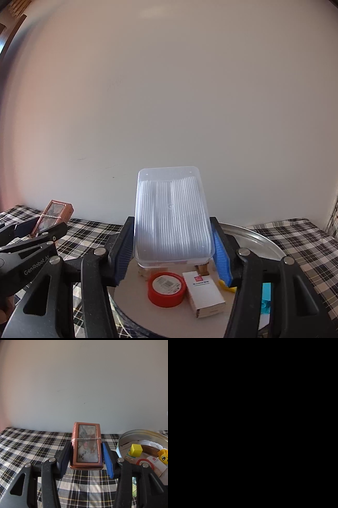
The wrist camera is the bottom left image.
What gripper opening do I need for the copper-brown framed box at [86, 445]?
1.5 inches
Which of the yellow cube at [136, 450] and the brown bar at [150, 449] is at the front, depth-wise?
the yellow cube
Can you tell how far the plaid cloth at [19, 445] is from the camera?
10.0 inches
